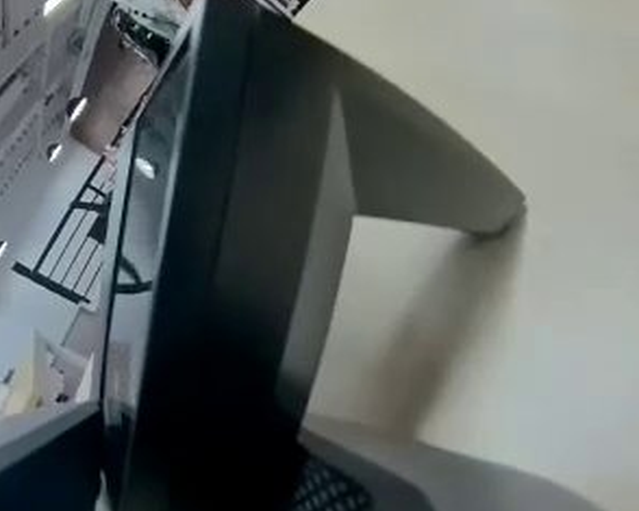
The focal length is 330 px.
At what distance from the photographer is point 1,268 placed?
3.304m

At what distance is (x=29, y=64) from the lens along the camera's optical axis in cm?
313.1

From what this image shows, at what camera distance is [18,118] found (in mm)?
3423

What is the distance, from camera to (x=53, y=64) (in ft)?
11.847

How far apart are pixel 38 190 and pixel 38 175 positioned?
264mm

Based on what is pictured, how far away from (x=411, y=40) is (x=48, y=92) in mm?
6194

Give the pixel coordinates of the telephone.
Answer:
[216, 285]

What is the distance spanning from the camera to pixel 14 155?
11.368 feet

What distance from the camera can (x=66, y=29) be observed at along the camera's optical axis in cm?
349.0

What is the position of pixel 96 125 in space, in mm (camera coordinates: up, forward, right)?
(2286, 4355, -3560)

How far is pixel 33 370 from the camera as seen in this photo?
0.569m

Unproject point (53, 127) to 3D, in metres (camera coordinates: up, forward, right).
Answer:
(2.252, 3.962, -4.237)

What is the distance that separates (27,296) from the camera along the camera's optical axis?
11.874 ft
